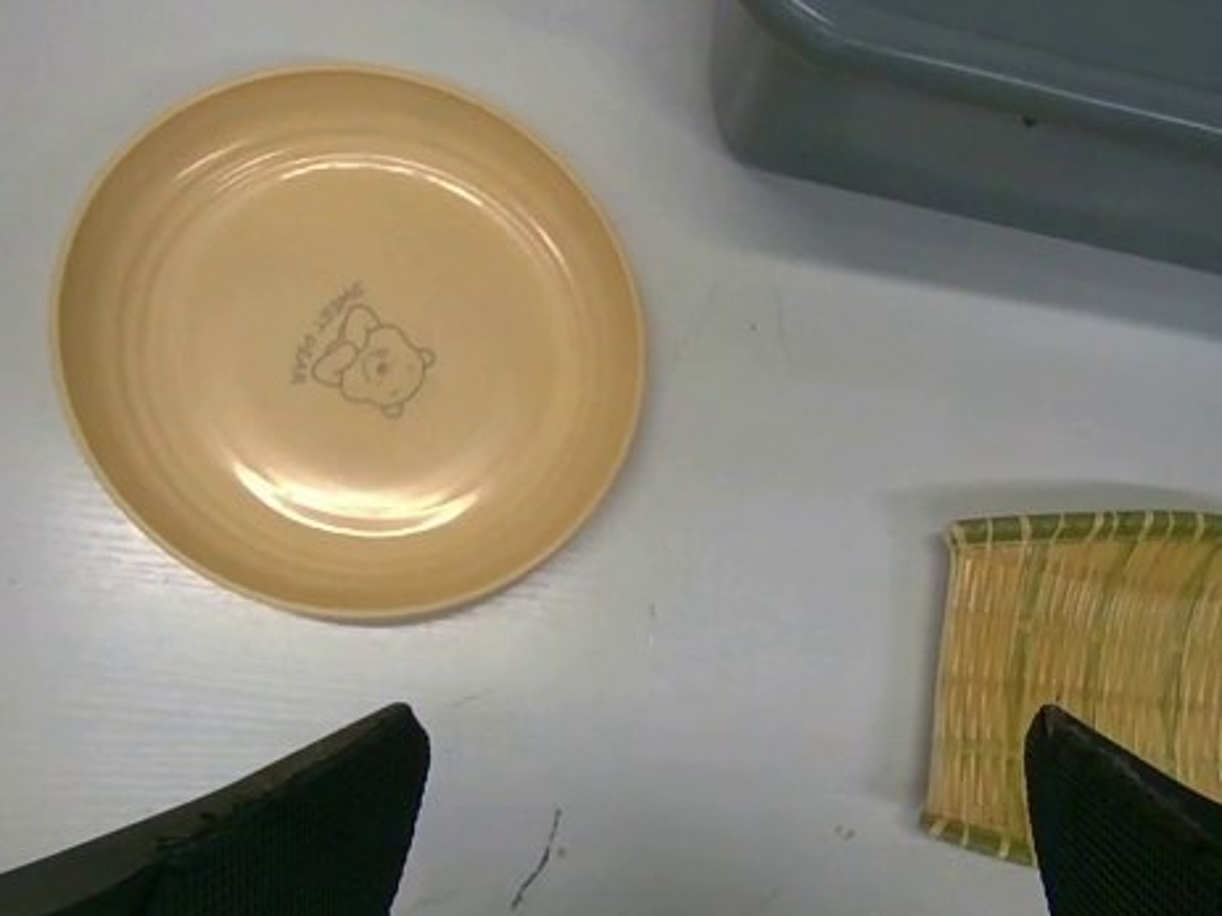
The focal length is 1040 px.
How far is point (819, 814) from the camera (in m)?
0.426
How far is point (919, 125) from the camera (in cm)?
36.1
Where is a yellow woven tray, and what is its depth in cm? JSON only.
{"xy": [1196, 632], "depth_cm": 47.0}
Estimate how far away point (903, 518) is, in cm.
44.3
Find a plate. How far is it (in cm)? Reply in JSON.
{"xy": [347, 315], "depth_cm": 37.9}
